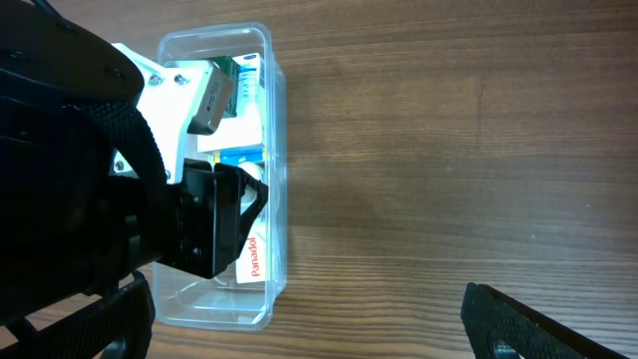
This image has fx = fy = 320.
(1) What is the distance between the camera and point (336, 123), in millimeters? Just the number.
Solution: 418
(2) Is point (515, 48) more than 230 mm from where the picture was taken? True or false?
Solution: true
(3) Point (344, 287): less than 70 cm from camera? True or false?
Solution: true
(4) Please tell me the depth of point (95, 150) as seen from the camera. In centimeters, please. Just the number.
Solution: 10.7
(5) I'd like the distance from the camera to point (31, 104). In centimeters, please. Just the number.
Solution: 8.6
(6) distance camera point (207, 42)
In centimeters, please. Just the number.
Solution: 35.5
